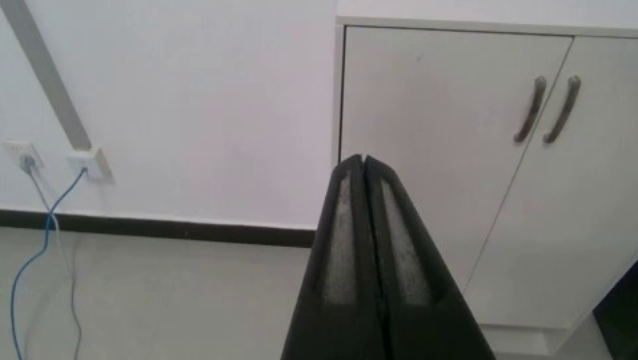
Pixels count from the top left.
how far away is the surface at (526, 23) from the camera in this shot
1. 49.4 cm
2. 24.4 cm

1

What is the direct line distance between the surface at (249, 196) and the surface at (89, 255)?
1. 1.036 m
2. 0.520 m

2

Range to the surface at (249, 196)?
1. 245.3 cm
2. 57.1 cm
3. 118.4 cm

3

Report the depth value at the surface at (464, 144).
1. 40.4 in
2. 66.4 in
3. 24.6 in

3

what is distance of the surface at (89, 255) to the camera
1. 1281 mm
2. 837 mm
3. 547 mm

1

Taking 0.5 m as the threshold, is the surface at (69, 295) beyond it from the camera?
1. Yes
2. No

1

